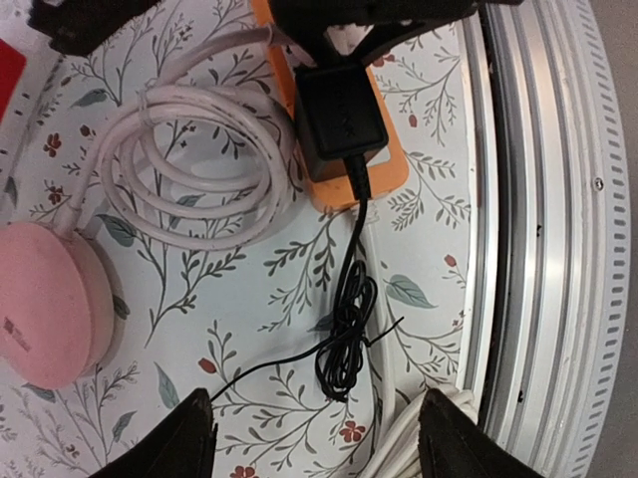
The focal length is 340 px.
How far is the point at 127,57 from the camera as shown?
184mm

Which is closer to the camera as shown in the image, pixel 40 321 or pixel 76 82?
pixel 40 321

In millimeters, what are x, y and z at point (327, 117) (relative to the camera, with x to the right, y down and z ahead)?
(4, -40, 111)

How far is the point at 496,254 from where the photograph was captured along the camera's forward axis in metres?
0.212

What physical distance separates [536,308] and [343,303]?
0.454ft

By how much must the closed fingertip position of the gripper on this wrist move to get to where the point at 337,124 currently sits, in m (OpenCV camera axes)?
(0.007, -0.089, 0.019)

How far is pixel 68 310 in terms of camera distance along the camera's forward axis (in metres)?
0.148

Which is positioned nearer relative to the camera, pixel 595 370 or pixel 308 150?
pixel 308 150

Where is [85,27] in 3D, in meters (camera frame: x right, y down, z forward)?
(-0.067, -0.060, 0.070)

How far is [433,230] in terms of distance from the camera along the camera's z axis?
7.58 inches

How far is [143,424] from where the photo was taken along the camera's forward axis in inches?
6.95

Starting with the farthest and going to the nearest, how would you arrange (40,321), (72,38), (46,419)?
(46,419) → (40,321) → (72,38)

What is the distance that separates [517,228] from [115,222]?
10.16 inches

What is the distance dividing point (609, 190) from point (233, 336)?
0.977 ft

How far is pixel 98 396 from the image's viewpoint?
6.89 inches

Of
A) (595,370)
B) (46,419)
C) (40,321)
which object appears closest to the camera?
(40,321)

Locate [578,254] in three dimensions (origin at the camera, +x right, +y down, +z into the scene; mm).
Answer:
(193, 15, 198)

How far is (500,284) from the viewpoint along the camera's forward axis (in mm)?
209

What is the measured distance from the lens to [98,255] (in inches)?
7.06

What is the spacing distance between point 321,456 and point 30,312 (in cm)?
19.7

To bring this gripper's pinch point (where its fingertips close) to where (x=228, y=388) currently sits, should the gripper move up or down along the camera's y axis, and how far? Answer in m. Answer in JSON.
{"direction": "down", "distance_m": 0.039}

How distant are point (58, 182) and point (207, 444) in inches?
7.58

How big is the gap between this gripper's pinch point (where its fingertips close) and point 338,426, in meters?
0.113

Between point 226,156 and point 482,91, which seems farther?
point 482,91

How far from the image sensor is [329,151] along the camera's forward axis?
11.1cm

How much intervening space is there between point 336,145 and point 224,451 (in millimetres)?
191

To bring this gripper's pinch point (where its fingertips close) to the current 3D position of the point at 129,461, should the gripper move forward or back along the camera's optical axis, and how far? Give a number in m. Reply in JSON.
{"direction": "back", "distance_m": 0.039}
